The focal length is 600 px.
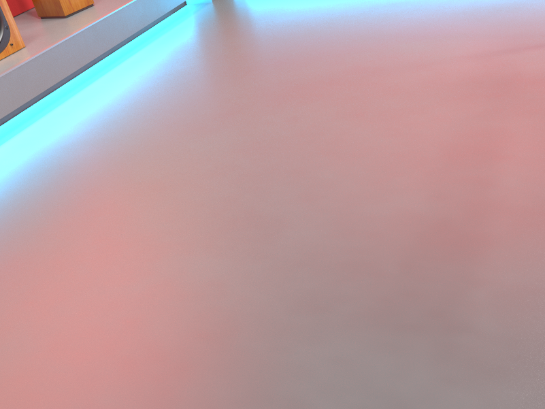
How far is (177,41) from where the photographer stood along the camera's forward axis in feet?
10.4

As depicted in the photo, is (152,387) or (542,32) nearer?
(152,387)

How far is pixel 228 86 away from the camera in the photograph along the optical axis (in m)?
2.47

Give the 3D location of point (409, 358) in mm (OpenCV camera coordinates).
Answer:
(250, 282, 1117)

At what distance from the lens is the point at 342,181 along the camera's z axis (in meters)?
1.67

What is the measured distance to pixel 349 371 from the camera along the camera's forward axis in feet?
3.68

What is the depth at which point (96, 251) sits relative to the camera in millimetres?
1628

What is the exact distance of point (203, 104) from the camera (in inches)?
92.8

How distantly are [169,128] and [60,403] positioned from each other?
4.02 feet

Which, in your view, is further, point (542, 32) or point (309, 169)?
point (542, 32)

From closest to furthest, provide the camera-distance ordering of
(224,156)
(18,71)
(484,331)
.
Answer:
(484,331)
(224,156)
(18,71)

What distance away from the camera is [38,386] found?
125 centimetres

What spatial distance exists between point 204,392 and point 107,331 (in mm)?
322

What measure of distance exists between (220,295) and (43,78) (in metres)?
1.67

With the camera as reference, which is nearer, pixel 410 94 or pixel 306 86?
pixel 410 94

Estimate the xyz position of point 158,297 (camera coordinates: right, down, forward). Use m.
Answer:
(-0.27, 0.22, 1.41)

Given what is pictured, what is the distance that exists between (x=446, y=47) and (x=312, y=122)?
0.70 metres

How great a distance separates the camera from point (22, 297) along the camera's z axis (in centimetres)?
152

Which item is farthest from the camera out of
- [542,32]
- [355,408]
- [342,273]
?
[542,32]

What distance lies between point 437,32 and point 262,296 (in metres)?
1.64

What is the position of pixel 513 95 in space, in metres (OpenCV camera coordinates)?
(0.75, -0.34, 1.89)

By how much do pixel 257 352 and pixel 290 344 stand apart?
0.22ft

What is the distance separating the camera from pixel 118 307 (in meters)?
1.41
